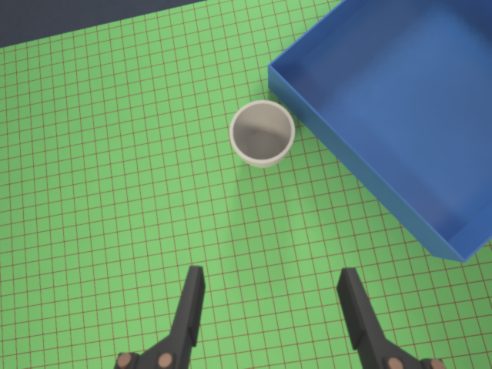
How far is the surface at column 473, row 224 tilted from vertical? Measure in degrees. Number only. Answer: 1
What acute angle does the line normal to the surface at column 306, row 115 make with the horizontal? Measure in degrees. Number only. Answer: 0
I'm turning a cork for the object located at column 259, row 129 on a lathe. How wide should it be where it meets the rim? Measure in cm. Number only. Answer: 6.1
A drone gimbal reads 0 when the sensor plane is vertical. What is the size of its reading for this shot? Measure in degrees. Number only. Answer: 80
